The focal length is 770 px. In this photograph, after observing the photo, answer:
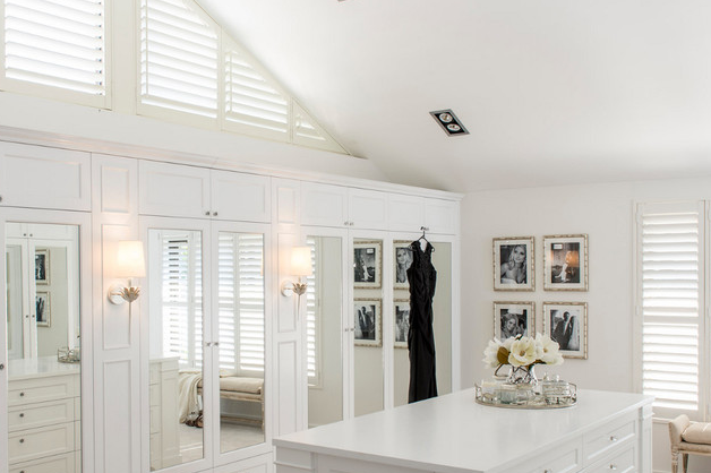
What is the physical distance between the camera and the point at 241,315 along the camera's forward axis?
16.5 feet

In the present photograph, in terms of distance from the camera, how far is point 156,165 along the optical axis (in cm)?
453

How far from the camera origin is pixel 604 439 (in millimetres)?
3782

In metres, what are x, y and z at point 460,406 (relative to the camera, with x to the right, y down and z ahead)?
(0.55, 0.90, 4.05)

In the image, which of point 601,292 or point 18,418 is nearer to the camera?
point 18,418

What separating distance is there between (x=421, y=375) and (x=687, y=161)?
8.75ft

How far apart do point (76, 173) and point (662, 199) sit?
15.5 ft

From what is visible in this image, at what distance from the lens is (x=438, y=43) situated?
5249 millimetres

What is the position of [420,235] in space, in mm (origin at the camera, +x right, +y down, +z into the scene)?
(565, 0, 6830)

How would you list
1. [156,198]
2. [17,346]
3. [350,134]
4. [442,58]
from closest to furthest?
[17,346] < [156,198] < [442,58] < [350,134]

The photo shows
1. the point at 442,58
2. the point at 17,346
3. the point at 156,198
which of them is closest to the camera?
the point at 17,346

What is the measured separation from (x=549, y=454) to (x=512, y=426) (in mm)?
326

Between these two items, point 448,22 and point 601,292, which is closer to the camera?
point 448,22

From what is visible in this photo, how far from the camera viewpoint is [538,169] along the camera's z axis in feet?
22.1

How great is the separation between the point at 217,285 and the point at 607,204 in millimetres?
3625

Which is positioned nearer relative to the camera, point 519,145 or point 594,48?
point 594,48

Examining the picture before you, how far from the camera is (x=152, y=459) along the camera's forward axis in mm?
4403

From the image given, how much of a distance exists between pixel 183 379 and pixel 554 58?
3100mm

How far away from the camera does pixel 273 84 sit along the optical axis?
20.5ft

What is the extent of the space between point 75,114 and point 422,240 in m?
3.24

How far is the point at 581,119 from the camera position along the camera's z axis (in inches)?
227

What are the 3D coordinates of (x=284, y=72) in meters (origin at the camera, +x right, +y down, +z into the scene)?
(-0.56, -1.28, 6.15)

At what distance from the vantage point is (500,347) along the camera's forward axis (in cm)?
419
